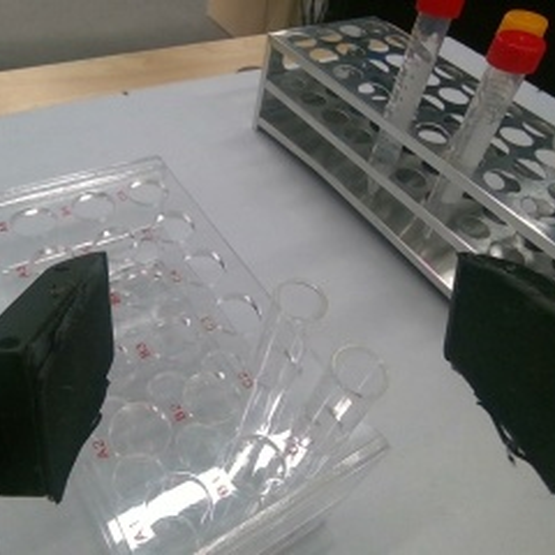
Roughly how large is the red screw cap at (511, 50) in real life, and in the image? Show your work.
True span ≈ 2.0 cm
Opposite edges: (493, 44), (539, 59)
Apparent span = √((539 − 493)² + (59 − 44)²) = 48 px
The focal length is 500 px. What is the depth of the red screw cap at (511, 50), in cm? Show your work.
Depth = focal length × true span ÷ apparent span = 500 × 2.0 ÷ 48 = 20.8 cm
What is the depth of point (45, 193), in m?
0.203
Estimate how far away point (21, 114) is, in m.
0.361
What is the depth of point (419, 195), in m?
0.281
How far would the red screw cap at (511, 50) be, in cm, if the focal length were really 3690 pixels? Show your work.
Depth = focal length × true span ÷ apparent span = 3690 × 2.0 ÷ 48 = 153.8 cm
